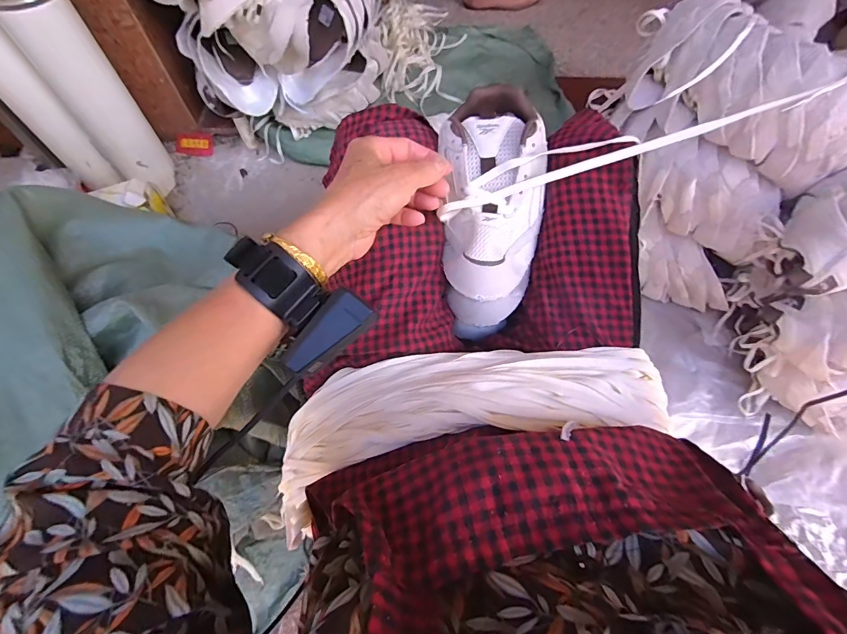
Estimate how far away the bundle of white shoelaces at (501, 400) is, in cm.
37.0
